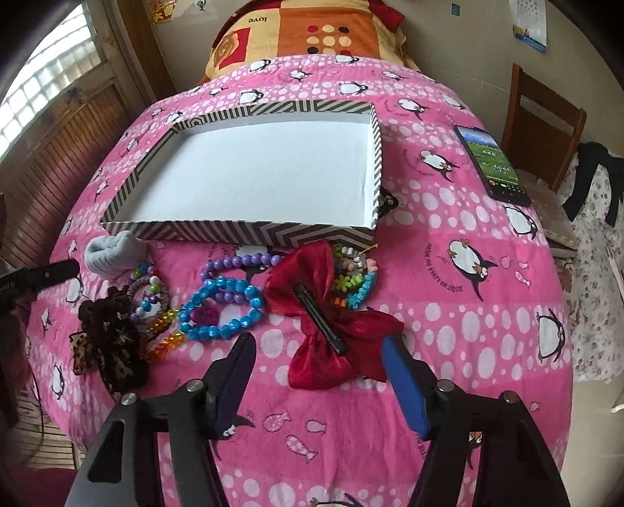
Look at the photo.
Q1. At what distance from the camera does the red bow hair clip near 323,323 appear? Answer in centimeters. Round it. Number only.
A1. 15

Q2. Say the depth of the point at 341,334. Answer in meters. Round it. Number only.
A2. 0.15

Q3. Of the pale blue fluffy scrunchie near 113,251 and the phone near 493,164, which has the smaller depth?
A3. pale blue fluffy scrunchie

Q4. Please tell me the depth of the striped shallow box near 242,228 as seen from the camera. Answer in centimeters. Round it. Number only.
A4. 19

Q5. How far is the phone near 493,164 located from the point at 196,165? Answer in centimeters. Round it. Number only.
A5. 42

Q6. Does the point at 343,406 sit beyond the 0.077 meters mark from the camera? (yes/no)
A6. yes

